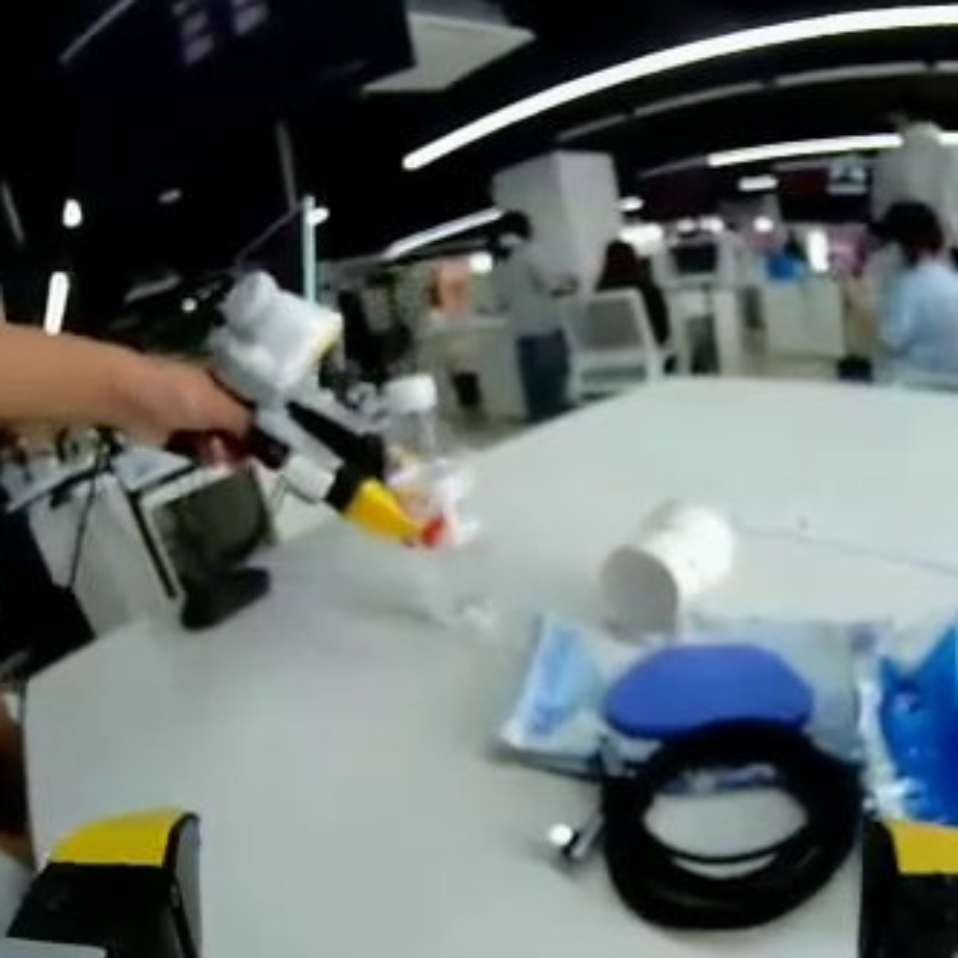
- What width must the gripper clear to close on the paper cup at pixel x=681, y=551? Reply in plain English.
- Something like 4.9 cm.
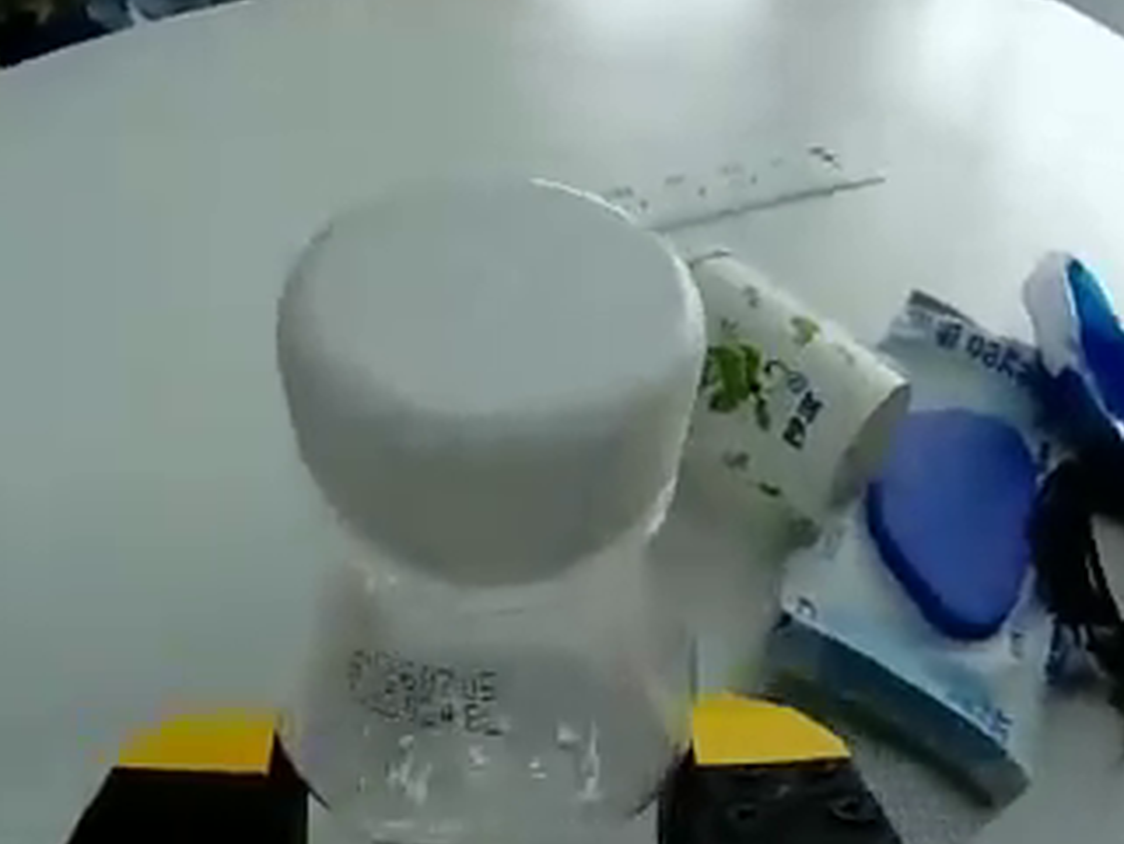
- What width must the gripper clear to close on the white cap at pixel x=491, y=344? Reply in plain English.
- Something like 3.4 cm.
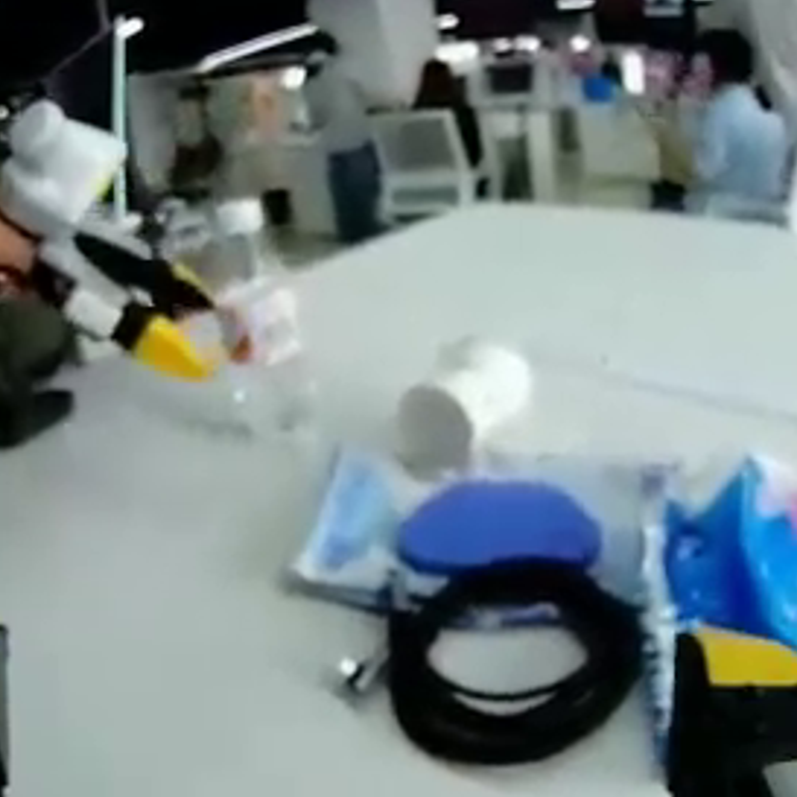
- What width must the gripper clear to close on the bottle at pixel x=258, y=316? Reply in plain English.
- Something like 5.4 cm.
